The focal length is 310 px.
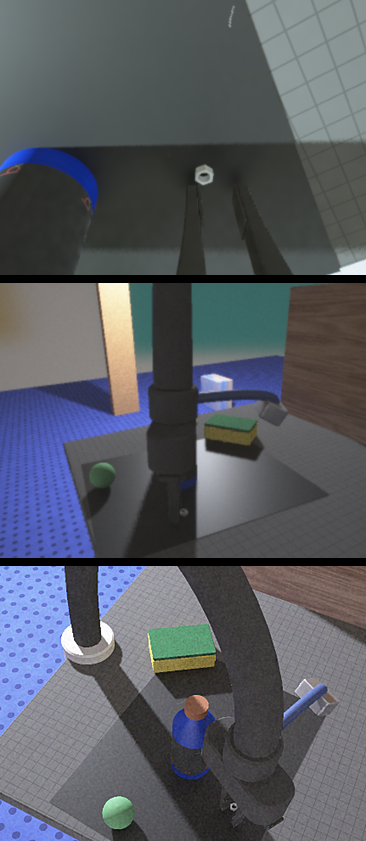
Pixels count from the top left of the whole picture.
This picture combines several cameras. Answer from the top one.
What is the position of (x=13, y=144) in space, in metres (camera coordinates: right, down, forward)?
(-0.095, 0.004, 0.169)

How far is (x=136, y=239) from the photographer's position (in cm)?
21.0

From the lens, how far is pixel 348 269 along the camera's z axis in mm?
566

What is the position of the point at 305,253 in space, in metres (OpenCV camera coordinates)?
(0.086, 0.081, 0.223)

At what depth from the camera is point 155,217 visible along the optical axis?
20.1 centimetres

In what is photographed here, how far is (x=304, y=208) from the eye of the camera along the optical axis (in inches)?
7.88

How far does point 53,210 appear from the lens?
0.140m

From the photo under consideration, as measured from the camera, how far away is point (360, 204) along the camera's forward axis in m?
0.201

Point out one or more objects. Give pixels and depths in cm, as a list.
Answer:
- bottle (15, 240): 12.0 cm
- nut (204, 178): 18.3 cm

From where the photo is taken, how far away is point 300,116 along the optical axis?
16.7 cm

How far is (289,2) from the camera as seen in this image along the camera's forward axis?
136 millimetres
